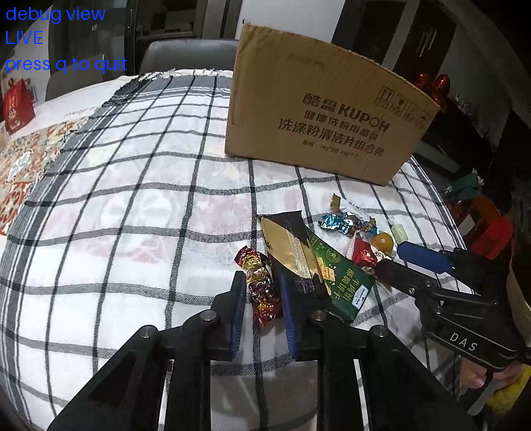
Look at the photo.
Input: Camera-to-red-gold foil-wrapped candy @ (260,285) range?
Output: 131 mm
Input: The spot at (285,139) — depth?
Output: 203 mm
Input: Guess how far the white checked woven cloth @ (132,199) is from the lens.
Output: 168 mm
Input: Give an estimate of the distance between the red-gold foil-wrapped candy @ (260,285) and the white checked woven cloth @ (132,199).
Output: 146 mm
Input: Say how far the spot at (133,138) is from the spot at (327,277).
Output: 287 mm
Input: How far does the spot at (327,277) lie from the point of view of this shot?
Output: 151 mm
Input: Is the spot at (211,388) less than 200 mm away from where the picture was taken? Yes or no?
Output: yes
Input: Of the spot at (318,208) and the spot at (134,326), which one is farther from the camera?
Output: the spot at (318,208)
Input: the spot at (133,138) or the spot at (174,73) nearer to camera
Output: the spot at (133,138)
